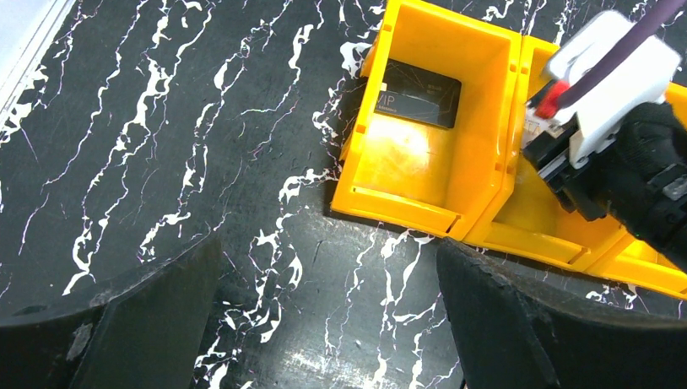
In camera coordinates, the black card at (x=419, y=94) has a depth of 37.0 centimeters.
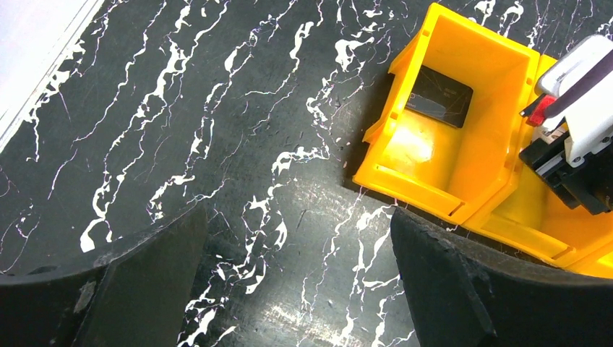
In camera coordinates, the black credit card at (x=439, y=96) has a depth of 35.7 centimeters.
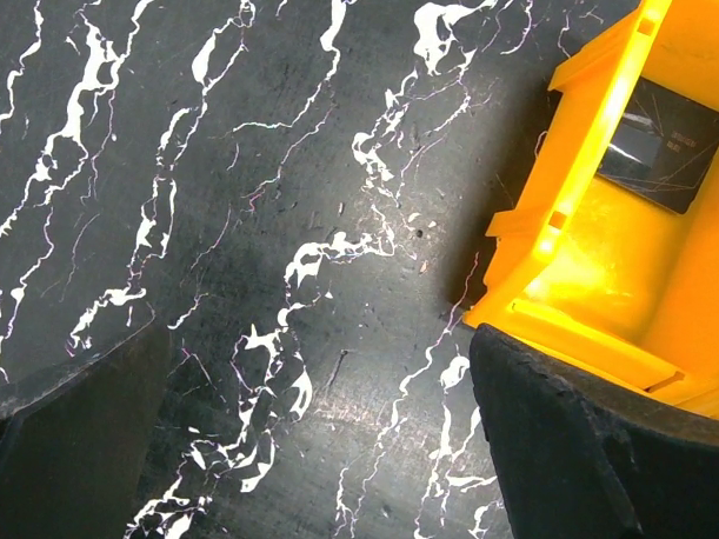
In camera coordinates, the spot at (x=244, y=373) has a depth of 28.5 centimeters.
